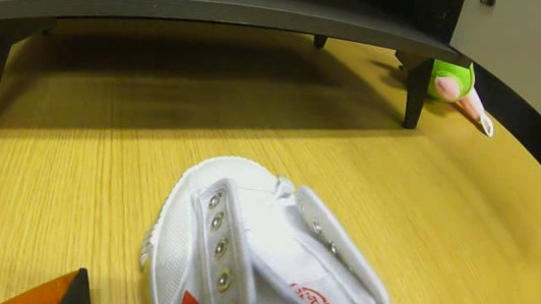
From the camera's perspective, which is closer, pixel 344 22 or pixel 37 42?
pixel 344 22

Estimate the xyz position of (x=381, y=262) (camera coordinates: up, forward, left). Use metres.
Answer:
(-0.085, 0.207, -0.082)

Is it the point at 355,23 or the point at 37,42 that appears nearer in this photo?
the point at 355,23

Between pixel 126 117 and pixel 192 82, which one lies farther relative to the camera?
pixel 192 82

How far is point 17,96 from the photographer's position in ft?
0.74

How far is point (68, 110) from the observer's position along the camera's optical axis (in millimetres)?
234

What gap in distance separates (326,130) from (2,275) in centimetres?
29.4

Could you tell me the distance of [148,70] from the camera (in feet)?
1.04

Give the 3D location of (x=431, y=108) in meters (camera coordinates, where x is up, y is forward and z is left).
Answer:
(0.071, 0.463, -0.259)

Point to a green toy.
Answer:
[451,83]

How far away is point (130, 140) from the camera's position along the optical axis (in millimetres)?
228

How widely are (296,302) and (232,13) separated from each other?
177 millimetres

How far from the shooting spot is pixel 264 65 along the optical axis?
0.40 metres

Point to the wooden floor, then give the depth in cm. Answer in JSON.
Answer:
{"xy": [8, 195], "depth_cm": 15.4}

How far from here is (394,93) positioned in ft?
1.50

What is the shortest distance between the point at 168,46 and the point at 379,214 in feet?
1.08

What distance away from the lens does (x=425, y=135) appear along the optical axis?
381 mm

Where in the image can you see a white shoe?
[252,266]

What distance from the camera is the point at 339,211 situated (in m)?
0.23

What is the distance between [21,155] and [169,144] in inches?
4.46
